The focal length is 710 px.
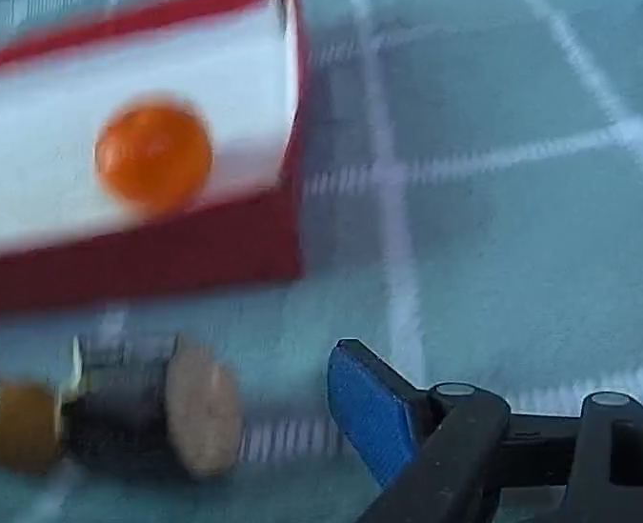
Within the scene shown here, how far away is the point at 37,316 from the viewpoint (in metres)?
0.220

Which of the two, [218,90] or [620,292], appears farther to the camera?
[218,90]

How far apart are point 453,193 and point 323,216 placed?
0.145 ft

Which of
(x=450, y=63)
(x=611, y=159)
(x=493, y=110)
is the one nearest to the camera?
(x=611, y=159)

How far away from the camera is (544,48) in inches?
11.53

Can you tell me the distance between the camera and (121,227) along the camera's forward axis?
0.195 m

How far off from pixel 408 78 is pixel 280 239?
4.97 inches

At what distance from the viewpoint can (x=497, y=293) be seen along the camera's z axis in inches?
7.66

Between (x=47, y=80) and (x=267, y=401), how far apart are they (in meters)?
0.258

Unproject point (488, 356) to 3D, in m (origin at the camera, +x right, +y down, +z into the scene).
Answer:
(0.043, 0.025, 0.179)

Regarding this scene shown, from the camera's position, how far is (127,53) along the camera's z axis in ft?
1.151

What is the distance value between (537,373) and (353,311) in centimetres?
5.6

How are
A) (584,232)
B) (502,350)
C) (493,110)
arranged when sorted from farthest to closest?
(493,110) → (584,232) → (502,350)

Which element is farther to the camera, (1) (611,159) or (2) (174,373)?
(1) (611,159)

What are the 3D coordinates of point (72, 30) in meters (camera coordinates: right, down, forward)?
(-0.129, -0.122, 0.346)

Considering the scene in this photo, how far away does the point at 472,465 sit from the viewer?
3.18 inches

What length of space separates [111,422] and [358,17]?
27.3 cm

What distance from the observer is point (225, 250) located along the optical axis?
204 millimetres

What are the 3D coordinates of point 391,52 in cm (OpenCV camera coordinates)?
(3.4, -9.4, 31.8)

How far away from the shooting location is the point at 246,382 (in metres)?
0.188

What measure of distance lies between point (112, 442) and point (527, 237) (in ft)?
0.429

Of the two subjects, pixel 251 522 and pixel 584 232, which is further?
pixel 584 232

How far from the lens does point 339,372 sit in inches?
5.19
